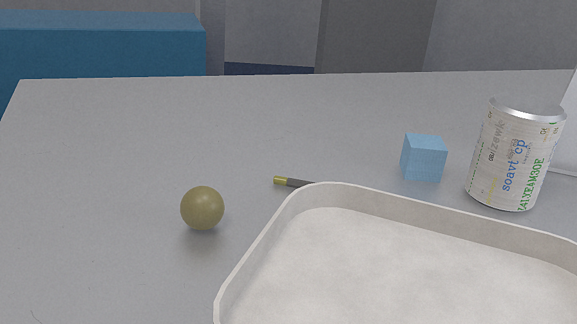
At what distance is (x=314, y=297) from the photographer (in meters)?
0.378

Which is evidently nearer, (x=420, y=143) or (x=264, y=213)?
(x=264, y=213)

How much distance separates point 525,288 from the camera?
40.7cm

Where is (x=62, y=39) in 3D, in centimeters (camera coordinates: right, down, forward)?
(-61.4, -33.3, 133.5)

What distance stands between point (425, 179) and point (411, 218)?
0.103 meters

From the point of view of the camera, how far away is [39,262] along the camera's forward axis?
0.391 metres

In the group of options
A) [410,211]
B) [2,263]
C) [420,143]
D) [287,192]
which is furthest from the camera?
[420,143]

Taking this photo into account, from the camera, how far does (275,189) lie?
20.46 inches

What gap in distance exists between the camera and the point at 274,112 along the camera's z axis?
2.330 ft

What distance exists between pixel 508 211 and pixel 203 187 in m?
0.318

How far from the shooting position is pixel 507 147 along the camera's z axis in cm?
48.7

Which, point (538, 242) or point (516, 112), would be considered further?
point (516, 112)

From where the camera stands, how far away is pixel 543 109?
484 millimetres

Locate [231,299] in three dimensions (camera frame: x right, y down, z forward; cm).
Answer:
(-4.1, 10.0, 35.7)

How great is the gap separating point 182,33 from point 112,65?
22.0cm

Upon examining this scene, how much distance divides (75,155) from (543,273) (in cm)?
48.6

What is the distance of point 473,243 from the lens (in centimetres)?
45.8
